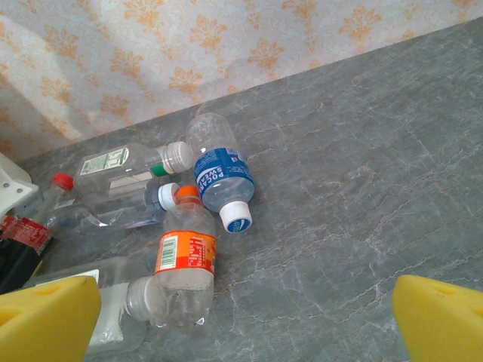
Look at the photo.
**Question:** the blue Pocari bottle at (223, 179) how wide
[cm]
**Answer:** 6cm

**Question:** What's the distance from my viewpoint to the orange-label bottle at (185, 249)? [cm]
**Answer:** 28cm

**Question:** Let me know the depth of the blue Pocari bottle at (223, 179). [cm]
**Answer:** 31cm

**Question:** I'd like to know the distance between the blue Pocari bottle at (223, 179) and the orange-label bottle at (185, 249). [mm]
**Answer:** 81mm

